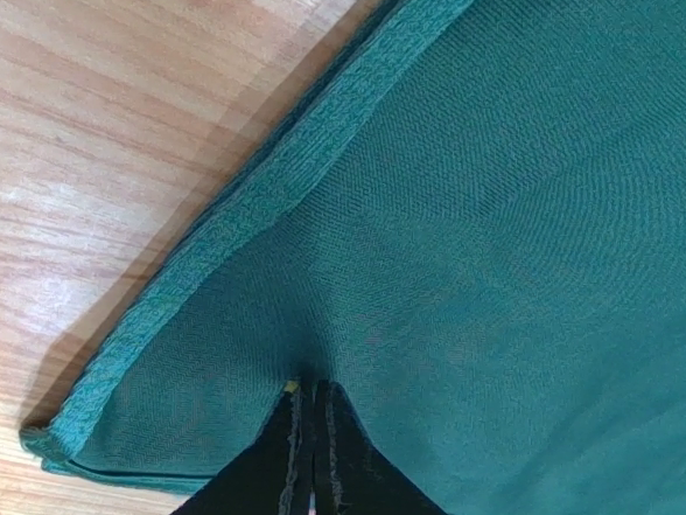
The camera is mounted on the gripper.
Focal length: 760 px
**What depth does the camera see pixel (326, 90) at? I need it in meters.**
approx. 0.105 meters

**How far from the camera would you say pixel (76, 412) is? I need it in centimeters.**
approx. 14.2 centimeters

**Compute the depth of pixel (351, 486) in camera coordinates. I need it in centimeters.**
approx. 9.0 centimeters

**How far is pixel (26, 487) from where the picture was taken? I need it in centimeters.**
approx. 16.5 centimeters

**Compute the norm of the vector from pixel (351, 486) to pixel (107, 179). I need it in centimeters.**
approx. 5.5 centimeters

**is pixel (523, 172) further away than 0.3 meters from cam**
nope

